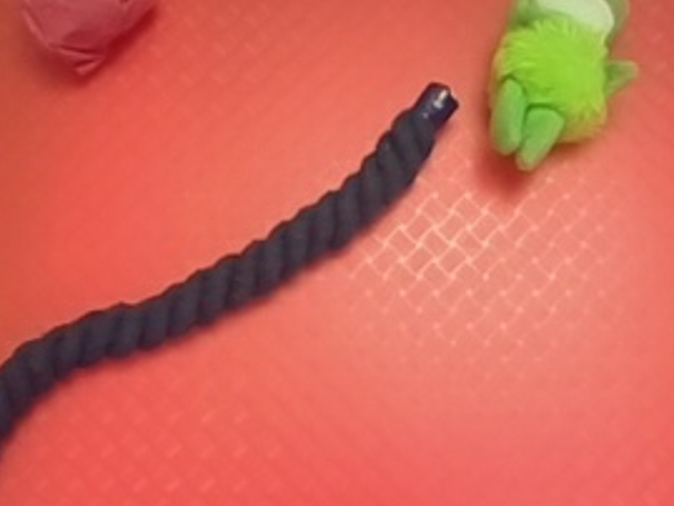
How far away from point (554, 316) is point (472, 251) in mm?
37

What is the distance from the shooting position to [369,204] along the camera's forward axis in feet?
0.97

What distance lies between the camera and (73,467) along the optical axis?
285mm

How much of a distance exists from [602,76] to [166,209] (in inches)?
6.25

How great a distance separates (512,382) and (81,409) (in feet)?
0.49

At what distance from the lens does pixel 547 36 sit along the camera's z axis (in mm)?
284

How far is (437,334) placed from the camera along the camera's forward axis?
11.38 inches

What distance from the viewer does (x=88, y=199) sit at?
306 mm

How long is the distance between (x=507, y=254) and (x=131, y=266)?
0.13 metres

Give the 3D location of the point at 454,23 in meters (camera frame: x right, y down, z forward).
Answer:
(0.043, -0.085, 0.315)

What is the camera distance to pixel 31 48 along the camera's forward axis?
320mm

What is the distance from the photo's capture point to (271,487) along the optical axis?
281 millimetres

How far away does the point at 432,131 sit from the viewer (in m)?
0.30

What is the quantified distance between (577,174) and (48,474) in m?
0.22

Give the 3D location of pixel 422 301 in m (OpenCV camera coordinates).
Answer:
(0.030, 0.017, 0.292)

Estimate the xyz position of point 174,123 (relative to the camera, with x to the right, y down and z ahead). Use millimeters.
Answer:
(-59, -46, 311)

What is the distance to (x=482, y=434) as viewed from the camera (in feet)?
0.92

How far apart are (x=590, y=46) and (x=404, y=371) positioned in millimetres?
128
